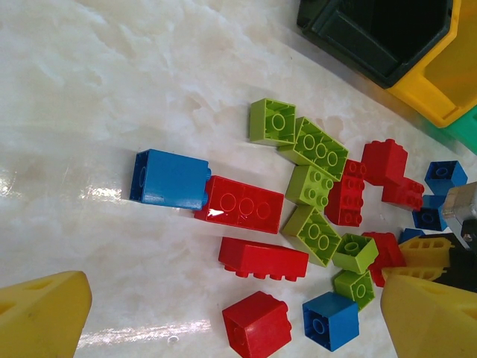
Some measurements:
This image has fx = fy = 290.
Can you tell me if the blue lego near [168, 179] is too wide for a gripper that opens to 5 centimetres? (yes/no) Answer: No.
If the blue brick near [428, 219] stays put, which way does the red lego near [235, 204] go to reach it, right or left? Answer: Right.
From the camera's view, to reach the blue brick near [428, 219], which way must the blue lego near [168, 179] travel horizontally? Answer: Right.
